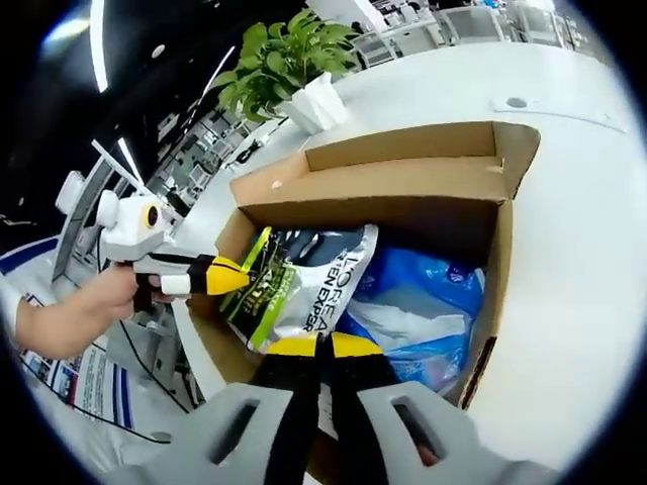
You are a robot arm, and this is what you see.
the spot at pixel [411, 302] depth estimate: 4.4 inches
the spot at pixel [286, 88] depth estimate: 15.2 inches
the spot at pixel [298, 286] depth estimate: 6.5 inches
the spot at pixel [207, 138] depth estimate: 201.0 inches
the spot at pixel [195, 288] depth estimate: 7.3 inches
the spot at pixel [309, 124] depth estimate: 19.6 inches
